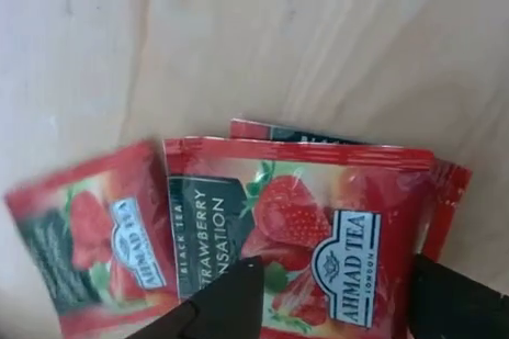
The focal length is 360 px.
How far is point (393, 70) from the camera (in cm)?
8.6
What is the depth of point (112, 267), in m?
0.128
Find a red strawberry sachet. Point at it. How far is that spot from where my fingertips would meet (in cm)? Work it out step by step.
Where the fingertips would meet: at (330, 263), depth ≈ 11.0 cm
Red strawberry sachet: at (90, 213), depth ≈ 12.5 cm
Ahead = object depth - fingertip depth = 12.5 - 11.0 = 1.5 cm
Right of the fingertips ≈ -8.3 cm
Down from the fingertips ≈ -1.5 cm
Distance = √(ahead² + right² + down²) = √(1.5² + (-8.3)² + (-1.5)²) = 8.6 cm
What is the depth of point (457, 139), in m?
0.088
